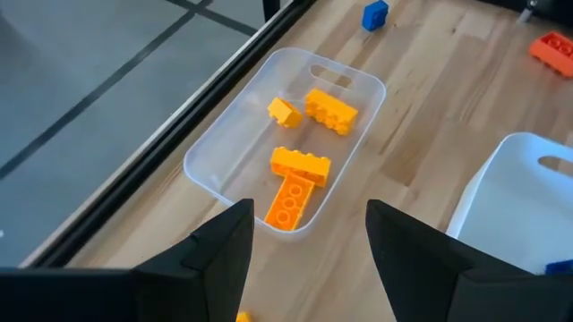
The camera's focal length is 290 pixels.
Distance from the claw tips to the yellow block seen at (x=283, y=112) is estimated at 26.3 centimeters.
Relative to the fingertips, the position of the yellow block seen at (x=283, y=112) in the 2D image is higher.
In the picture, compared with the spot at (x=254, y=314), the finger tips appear higher.
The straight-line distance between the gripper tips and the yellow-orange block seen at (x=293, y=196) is 20.5 centimeters.
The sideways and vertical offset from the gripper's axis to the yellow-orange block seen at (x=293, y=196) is 0.6 centimeters left and 8.5 centimeters down.
